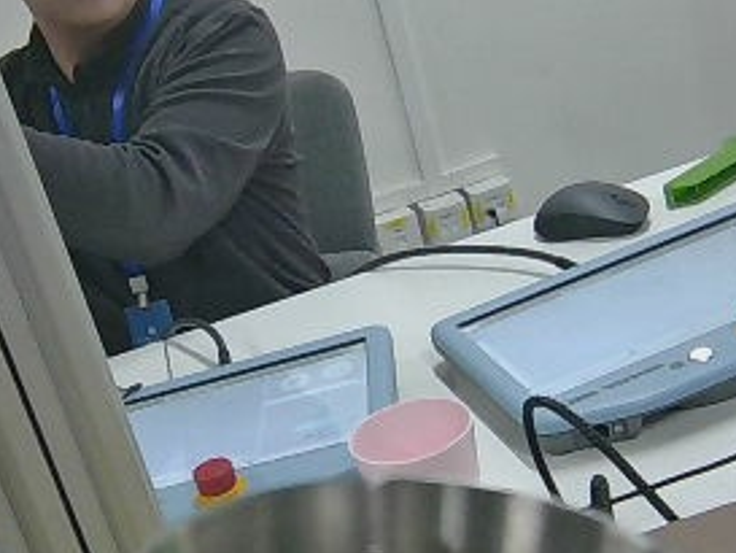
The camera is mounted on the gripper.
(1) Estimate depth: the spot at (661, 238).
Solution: 40.7 inches.
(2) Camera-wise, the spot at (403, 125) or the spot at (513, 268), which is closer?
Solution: The spot at (513, 268).
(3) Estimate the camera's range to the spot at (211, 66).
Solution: 48.4 inches.
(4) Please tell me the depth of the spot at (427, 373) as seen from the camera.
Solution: 39.0 inches.
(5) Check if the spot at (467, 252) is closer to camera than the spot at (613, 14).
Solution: Yep.
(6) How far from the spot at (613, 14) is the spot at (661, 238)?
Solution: 61.3 inches.
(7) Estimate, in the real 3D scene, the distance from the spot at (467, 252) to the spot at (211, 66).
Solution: 12.2 inches.
